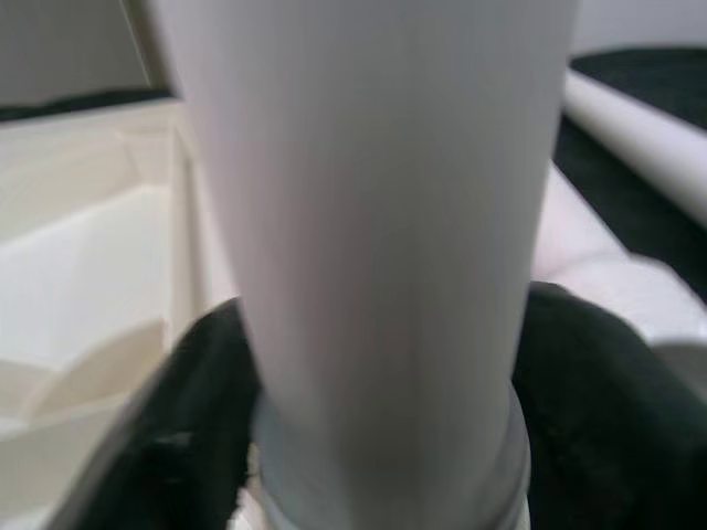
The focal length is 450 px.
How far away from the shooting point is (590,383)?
2.41 inches

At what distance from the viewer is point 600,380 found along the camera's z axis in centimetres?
6.0

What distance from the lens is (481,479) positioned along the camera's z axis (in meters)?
0.061

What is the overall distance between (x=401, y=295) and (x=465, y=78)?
26 millimetres

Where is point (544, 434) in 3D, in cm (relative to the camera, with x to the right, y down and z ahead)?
(2.7, 2.5, 6.3)

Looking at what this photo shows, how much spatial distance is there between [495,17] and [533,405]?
0.168 feet

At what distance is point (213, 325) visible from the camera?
0.232 feet

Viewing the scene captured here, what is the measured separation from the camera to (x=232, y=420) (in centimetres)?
6.1

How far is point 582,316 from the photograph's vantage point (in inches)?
2.61

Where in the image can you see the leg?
(376, 222)

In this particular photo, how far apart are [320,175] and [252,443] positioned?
41 millimetres

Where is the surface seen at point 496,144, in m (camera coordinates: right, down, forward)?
(0.016, -0.013, 0.051)

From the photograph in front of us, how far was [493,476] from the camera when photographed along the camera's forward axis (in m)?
0.062

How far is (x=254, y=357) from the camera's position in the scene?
0.066m
